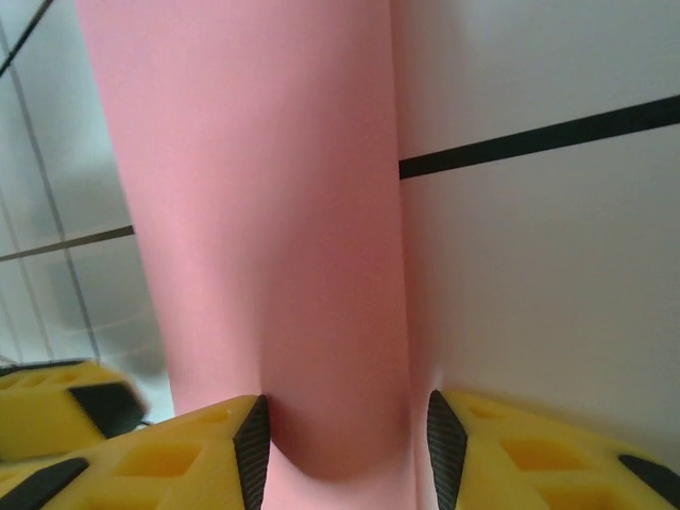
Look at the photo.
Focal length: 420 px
- fingertip plane to the pink paper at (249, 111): 29 millimeters
- end effector lateral offset to the pink paper: 22 millimeters left
